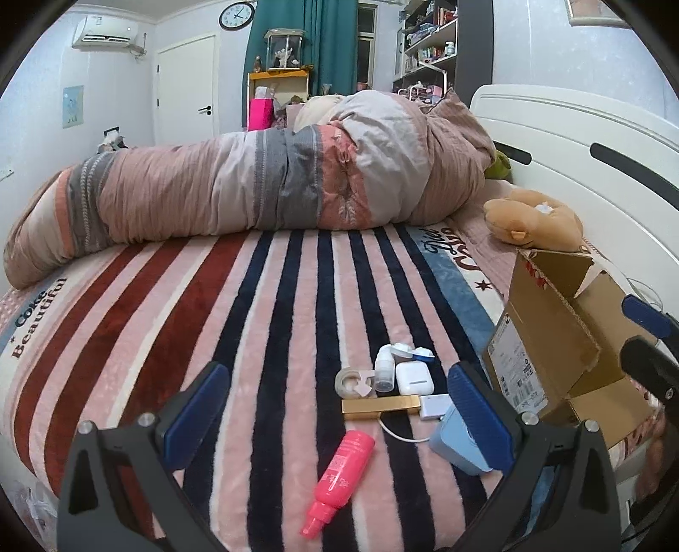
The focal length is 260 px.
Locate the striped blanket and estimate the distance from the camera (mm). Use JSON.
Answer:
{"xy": [263, 323], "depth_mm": 366}

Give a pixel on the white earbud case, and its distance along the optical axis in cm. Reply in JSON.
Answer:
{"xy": [414, 379], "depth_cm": 28.5}

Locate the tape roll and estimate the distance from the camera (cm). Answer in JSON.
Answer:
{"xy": [350, 381], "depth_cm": 29.6}

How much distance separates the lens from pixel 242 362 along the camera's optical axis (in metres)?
0.305

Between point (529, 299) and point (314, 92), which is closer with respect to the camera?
point (529, 299)

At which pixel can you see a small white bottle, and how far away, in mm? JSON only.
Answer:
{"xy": [384, 370], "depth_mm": 297}

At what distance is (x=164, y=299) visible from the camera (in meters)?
0.381

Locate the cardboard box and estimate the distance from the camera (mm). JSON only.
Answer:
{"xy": [548, 340], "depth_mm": 195}

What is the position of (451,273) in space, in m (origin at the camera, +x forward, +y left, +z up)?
(0.504, -0.234, 0.028)

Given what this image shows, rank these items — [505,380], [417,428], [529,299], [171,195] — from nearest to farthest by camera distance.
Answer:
[529,299] → [417,428] → [505,380] → [171,195]

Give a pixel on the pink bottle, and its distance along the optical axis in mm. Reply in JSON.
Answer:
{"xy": [342, 482], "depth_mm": 178}

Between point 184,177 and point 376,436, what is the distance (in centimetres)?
58.3

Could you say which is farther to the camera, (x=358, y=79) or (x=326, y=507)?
(x=358, y=79)

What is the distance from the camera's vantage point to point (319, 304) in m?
0.409

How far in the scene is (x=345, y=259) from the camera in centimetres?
52.9

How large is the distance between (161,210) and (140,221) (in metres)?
0.066

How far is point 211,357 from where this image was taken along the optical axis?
0.304 m

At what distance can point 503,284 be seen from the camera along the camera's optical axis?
436 millimetres

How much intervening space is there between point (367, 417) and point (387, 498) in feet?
0.315

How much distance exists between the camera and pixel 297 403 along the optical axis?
267 millimetres

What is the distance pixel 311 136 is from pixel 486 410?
24.23 inches

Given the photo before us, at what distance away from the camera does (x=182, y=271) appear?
0.454 meters

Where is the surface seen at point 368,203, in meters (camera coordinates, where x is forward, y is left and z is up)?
(0.570, -0.067, 0.192)
